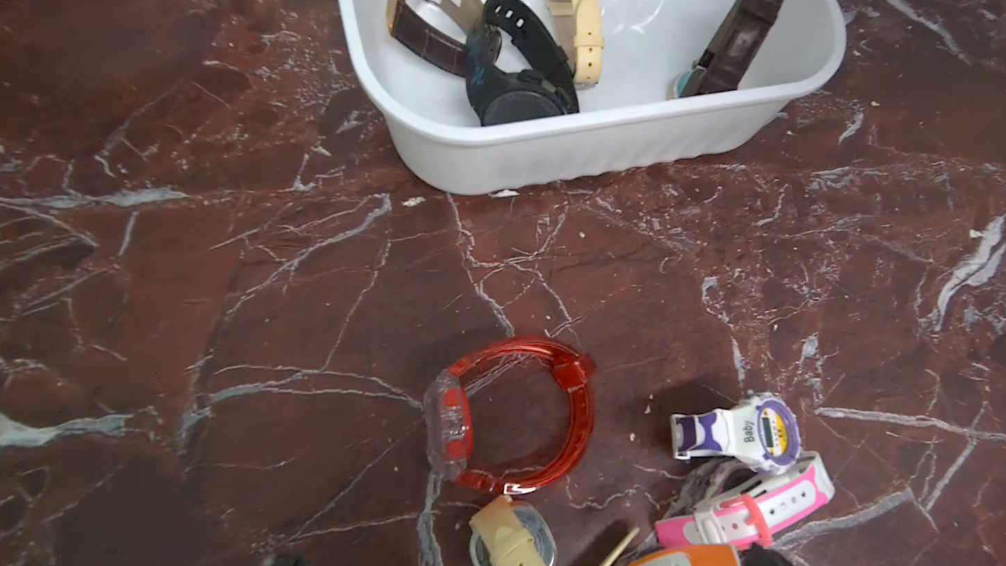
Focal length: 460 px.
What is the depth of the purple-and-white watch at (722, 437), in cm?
20.8
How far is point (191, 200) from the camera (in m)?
0.23
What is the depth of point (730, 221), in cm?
27.3
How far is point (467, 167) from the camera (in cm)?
21.3
